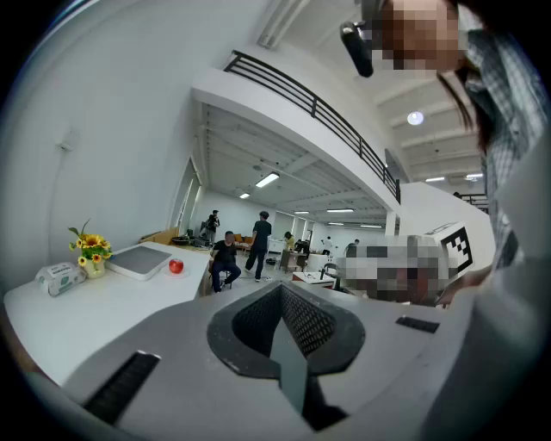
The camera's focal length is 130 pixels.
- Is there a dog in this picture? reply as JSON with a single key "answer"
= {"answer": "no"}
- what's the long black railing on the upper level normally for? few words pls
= keeping people from falling
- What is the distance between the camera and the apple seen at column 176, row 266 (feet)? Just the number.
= 1.8
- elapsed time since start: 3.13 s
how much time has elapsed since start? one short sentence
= 3.13 s have elapsed since start.
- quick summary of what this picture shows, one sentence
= A fisheye view from a gripper in a bright white room, with a white table on the left holding a red apple, a gray tray and a pot of yellow flowers, and several people in the background.
